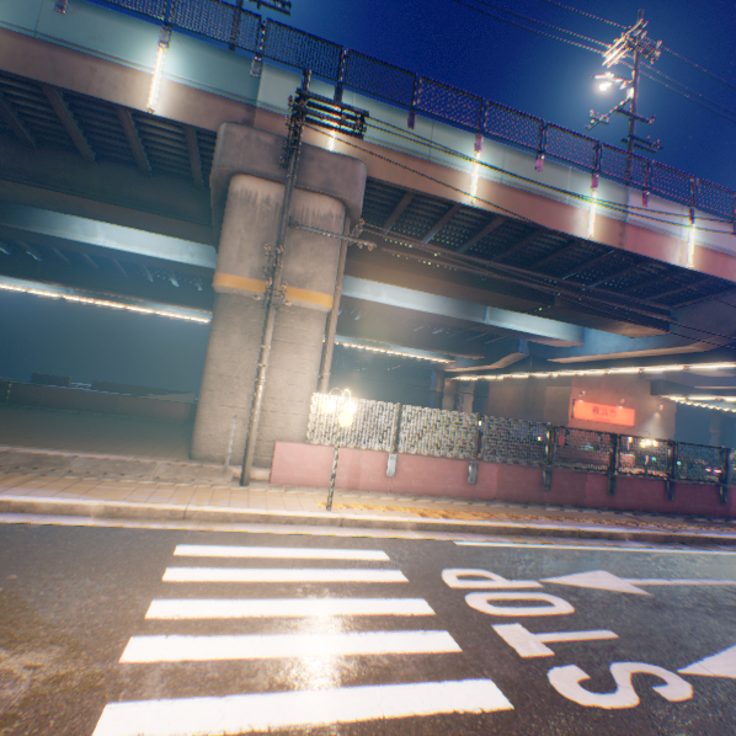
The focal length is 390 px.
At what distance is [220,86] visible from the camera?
1132 centimetres

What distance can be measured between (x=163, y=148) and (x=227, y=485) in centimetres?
1114

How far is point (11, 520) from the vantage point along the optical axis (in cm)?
567

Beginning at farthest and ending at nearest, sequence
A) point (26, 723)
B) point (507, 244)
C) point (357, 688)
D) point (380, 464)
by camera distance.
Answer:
point (507, 244) → point (380, 464) → point (357, 688) → point (26, 723)

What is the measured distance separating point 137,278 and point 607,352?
32012 millimetres

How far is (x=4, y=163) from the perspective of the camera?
12566mm

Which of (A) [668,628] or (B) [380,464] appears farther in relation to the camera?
(B) [380,464]

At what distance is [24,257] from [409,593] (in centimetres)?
3383

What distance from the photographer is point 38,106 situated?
1137 centimetres

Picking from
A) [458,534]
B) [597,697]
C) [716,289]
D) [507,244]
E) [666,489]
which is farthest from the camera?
[716,289]

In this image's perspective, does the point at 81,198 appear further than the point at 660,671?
Yes

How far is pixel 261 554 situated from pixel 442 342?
31.1 m

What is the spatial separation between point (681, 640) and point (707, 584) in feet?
10.2

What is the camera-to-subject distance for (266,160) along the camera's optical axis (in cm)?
1080

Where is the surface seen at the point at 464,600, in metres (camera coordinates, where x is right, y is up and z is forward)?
(1.26, -3.04, 5.19)

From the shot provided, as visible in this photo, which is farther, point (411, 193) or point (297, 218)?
point (411, 193)

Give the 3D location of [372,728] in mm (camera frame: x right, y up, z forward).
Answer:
(28, -2669, 2925)

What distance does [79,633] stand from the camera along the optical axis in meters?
3.48

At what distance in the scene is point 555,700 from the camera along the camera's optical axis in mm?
3512

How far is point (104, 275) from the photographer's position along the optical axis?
27.8 metres

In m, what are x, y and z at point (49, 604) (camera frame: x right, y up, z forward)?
(-3.15, -2.34, 3.83)

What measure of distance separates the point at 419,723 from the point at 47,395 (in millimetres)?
20004

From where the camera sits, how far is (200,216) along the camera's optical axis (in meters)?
14.3
